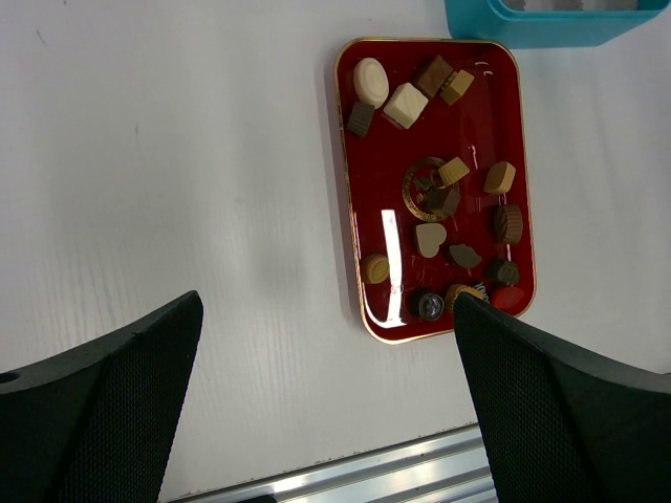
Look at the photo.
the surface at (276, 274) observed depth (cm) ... 32
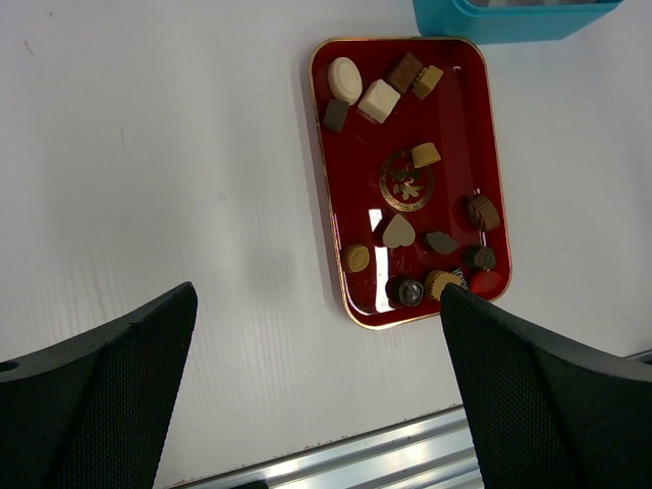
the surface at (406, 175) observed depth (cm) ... 35
